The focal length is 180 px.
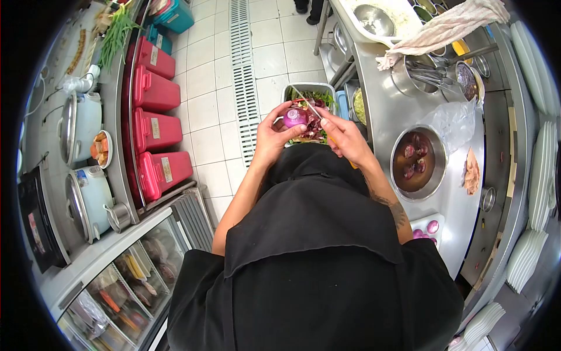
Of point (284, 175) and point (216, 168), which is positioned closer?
point (284, 175)

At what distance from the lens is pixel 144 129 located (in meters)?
0.83

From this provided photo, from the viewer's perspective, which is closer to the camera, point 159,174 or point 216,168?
point 159,174

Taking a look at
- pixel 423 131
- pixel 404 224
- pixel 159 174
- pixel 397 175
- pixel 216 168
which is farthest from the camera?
pixel 216 168

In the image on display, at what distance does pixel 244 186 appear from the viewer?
0.37 meters

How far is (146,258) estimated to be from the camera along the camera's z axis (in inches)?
27.51

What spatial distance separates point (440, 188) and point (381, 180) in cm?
48.1

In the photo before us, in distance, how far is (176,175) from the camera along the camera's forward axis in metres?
1.17

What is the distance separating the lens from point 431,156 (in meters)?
0.51

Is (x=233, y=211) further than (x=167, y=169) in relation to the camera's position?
No

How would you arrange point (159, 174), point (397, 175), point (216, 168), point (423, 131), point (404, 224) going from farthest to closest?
1. point (216, 168)
2. point (159, 174)
3. point (397, 175)
4. point (423, 131)
5. point (404, 224)

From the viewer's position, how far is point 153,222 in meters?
0.78

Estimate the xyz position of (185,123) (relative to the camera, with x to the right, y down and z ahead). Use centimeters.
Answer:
(-98.4, -50.8, 135.2)

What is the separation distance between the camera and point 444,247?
640 mm

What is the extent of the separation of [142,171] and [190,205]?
0.46 meters

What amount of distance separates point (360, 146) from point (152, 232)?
4.274 feet

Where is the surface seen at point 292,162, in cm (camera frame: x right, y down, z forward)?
(-0.6, -5.1, 51.2)

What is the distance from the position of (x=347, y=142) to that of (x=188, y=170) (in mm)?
1449

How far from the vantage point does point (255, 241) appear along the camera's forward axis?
230mm

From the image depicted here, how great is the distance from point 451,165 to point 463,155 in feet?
0.32

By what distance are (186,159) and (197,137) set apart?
0.687 feet

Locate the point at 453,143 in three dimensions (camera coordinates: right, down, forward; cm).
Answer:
(56.2, -13.1, 44.3)

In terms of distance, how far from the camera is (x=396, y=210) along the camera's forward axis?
0.35 m
